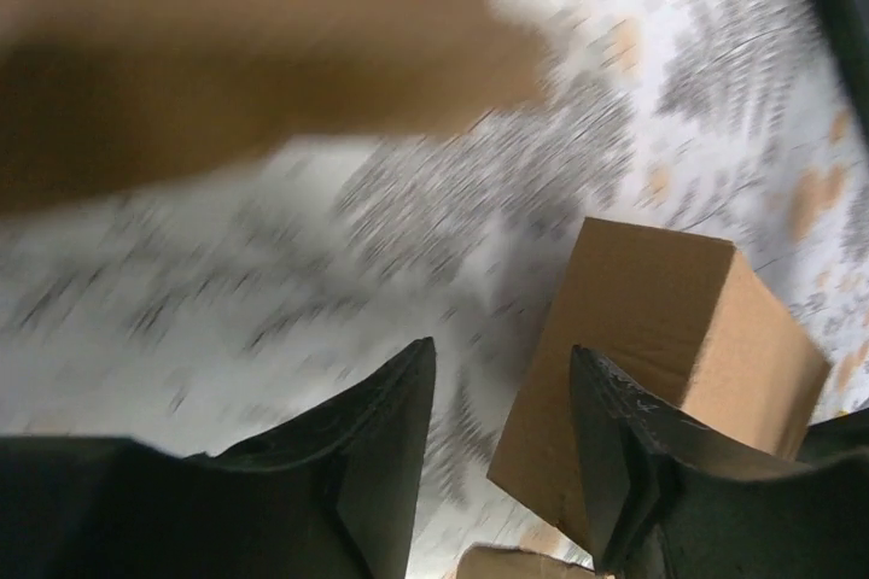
- Is the floral-patterned table cover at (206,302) leftward or rightward of the gripper?
= left
- Is the cardboard at (665,302) sitting left or right of the fingertips?
= right
- How far into the scene is the cardboard at (665,302), counting from the camera? (in centimeters) Digits only.
= 15
